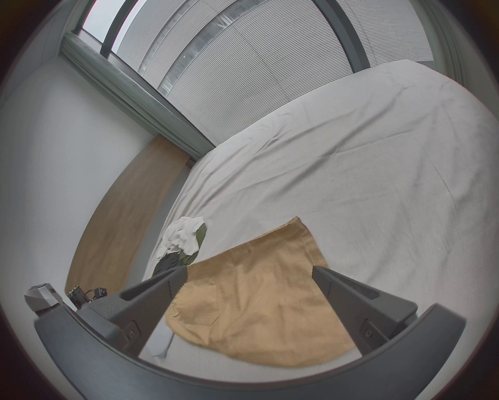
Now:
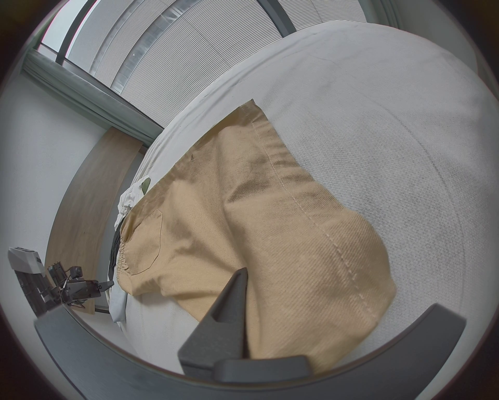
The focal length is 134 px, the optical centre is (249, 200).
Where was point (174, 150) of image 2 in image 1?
[243, 213]
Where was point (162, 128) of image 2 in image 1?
[211, 145]
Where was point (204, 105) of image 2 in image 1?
[281, 157]
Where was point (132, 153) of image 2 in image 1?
[179, 165]
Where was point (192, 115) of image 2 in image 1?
[263, 164]
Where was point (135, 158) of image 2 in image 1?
[180, 172]
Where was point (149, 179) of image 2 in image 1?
[204, 227]
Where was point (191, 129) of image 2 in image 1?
[270, 198]
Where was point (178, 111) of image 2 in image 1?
[232, 131]
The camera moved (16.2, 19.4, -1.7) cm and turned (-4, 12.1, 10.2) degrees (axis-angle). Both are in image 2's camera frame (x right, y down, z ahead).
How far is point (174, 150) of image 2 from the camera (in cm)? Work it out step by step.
In image 1: (243, 213)
Lens distortion: too large to triangulate
Depth by eye ≈ 41.1 cm
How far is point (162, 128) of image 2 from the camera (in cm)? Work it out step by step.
In image 1: (211, 145)
Lens distortion: too large to triangulate
Depth by eye ≈ 109.8 cm
